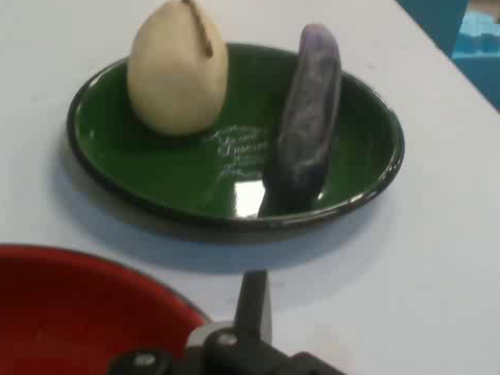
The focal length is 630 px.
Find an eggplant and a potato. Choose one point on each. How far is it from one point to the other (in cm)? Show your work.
Eggplant: at (296, 164), depth ≈ 39.0 cm
Potato: at (179, 60), depth ≈ 40.8 cm
Gap across the image ≈ 10.2 cm
Depth gap = 40.8 - 39.0 = 1.8 cm
Total distance = sqrt(gap across the image^2 + depth gap^2) = sqrt(10.2^2 + 1.8^2) = 10.4 cm
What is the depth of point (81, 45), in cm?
55.2
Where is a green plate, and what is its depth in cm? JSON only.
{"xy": [199, 180], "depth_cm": 41.8}
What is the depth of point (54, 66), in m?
0.517
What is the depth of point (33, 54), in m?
0.527
